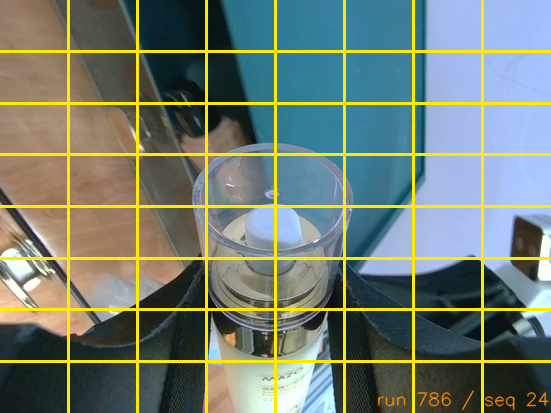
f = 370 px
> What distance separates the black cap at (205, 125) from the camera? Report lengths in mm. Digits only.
232
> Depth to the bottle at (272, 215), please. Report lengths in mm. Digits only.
107
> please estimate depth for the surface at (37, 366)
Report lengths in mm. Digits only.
36
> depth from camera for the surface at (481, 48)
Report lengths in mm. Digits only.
499
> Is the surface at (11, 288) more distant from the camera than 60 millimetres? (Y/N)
Y.
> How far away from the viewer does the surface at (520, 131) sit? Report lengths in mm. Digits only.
492
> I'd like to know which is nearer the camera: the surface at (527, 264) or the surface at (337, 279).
surface at (337, 279)
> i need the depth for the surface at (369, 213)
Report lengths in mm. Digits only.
328
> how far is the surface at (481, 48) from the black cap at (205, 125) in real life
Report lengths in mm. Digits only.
447
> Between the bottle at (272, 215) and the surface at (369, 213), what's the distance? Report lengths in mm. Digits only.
237
